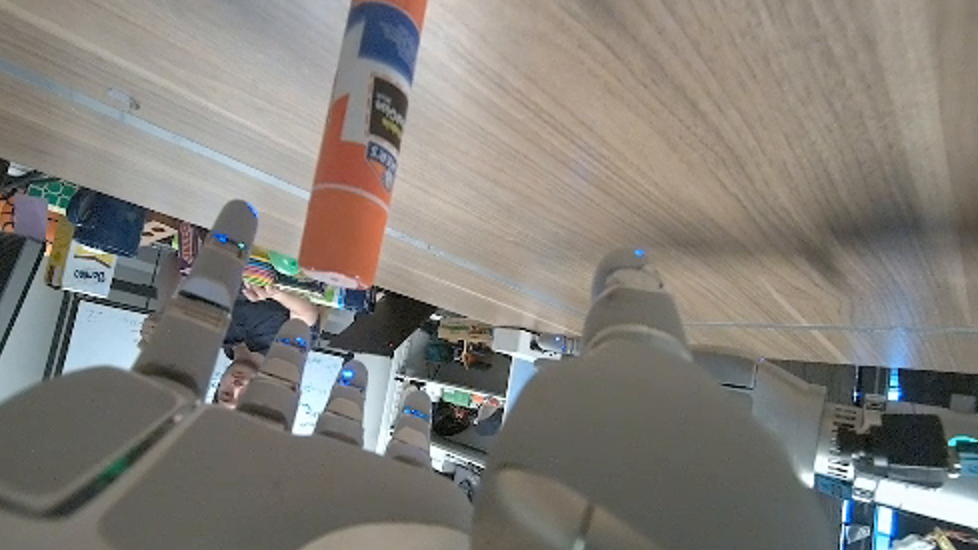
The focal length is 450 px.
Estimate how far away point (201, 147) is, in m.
0.345
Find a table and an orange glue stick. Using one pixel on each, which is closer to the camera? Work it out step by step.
Table: at (751, 143), depth: about 20.7 cm
Orange glue stick: at (365, 117), depth: about 14.6 cm
Depths: 14.6 < 20.7
Answer: orange glue stick
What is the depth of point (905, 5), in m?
0.132
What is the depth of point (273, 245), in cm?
59.9
